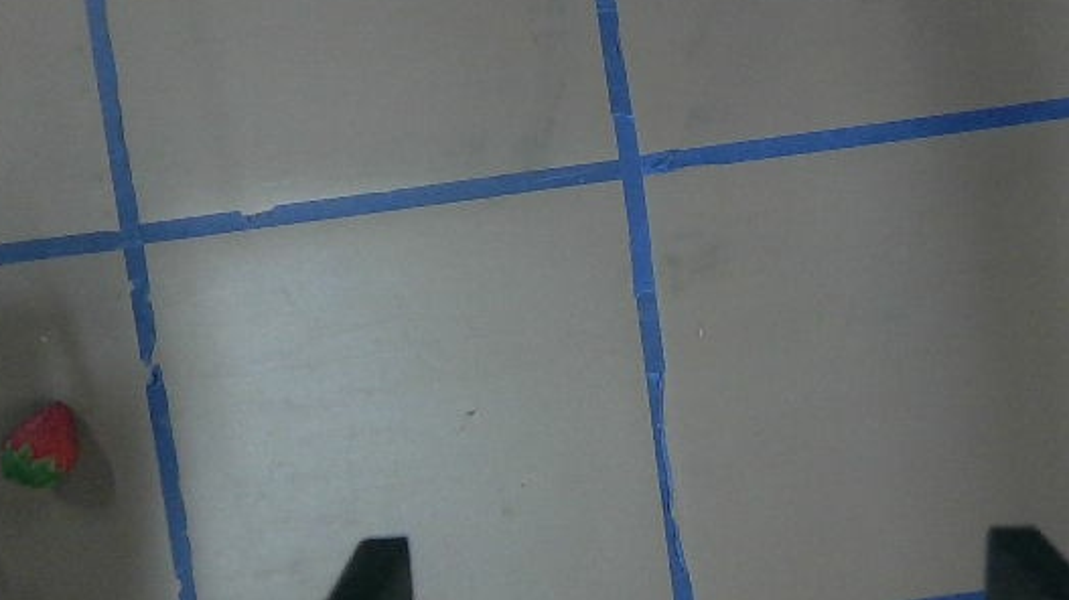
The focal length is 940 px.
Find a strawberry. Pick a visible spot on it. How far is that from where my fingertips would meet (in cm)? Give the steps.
Where the fingertips would meet: pixel (693, 555), depth ≈ 16.0 cm
Strawberry: pixel (39, 455), depth ≈ 43.2 cm
Ahead = object depth − fingertip depth = 43.2 − 16.0 = 27.2 cm
Right of the fingertips ≈ -28.0 cm
Down from the fingertips ≈ 5.2 cm
Distance = √(ahead² + right² + down²) = √(27.2² + (-28.0)² + 5.2²) = 39.4 cm
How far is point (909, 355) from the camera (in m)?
0.464
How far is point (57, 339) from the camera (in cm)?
45.7
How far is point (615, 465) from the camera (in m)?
0.465
